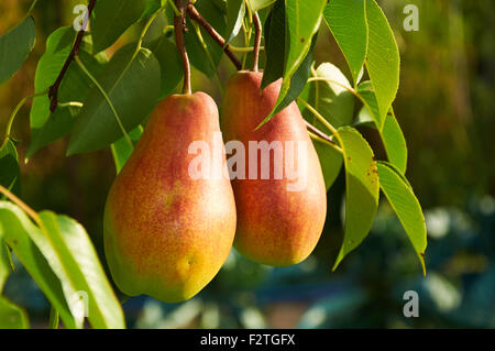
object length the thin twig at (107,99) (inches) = 2.4
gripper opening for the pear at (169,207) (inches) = 2.6
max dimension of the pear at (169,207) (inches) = 4.1
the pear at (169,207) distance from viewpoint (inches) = 21.0
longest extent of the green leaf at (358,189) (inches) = 3.3
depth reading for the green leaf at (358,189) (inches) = 24.7
